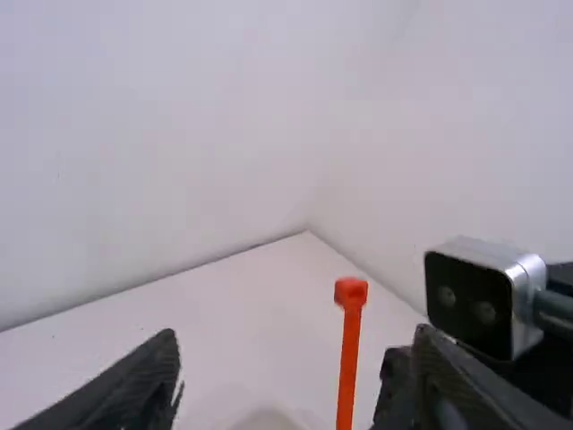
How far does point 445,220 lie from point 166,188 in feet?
2.062

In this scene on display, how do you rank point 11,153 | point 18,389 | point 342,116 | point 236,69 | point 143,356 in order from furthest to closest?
point 342,116 → point 236,69 → point 18,389 → point 11,153 → point 143,356

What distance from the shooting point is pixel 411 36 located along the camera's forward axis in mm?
788

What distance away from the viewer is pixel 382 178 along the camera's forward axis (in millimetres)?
888

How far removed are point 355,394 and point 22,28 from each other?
0.618 metres

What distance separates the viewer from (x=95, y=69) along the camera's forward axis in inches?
14.04

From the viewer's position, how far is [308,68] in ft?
2.056

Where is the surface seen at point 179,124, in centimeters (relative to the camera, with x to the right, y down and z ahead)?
(-15.7, -12.8, 47.6)

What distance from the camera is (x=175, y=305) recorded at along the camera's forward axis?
57.2cm

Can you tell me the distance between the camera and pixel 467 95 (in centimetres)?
75.3

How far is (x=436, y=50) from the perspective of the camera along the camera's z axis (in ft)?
2.517

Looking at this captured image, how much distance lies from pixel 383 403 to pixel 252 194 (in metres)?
0.549

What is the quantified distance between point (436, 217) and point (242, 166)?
1.596 ft

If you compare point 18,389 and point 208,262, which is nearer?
point 18,389

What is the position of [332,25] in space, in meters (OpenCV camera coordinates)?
(0.067, -0.339, 0.610)

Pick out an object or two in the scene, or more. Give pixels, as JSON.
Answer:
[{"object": "tie", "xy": [349, 292]}]

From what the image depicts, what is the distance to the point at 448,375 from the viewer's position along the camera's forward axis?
7.2cm

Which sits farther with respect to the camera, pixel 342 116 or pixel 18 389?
pixel 342 116
